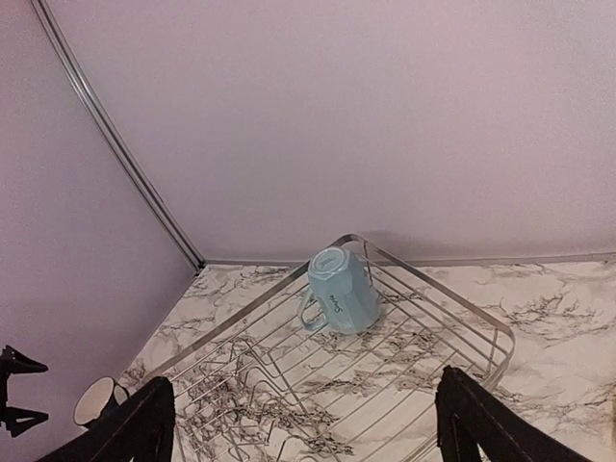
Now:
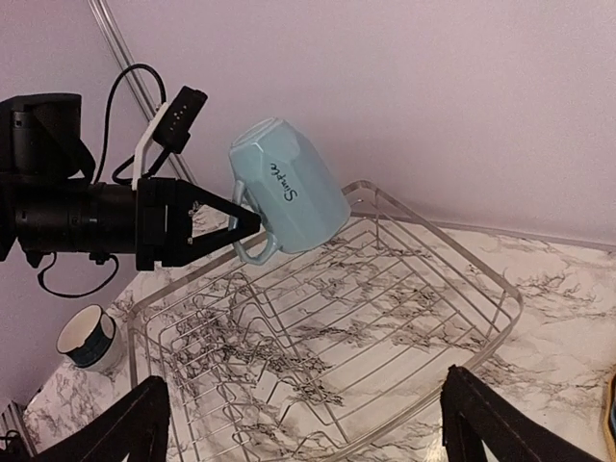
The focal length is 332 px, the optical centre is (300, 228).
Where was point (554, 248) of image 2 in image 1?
[549, 269]
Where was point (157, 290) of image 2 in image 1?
[168, 358]
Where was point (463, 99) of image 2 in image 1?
[436, 140]
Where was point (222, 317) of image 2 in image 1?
[231, 379]
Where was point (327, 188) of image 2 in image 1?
moved
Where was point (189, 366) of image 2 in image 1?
[203, 429]
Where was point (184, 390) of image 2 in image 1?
[201, 452]
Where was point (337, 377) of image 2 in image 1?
[345, 428]
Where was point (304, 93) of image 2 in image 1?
[284, 154]
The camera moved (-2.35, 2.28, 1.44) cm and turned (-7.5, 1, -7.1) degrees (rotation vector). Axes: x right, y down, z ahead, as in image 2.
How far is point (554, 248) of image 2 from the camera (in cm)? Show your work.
Same point in image 1: (549, 269)
Lens distortion: too large to triangulate
Depth ≈ 39.7 cm
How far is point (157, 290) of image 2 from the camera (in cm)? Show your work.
Same point in image 1: (168, 358)
Lens distortion: too large to triangulate
Depth ≈ 62.2 cm
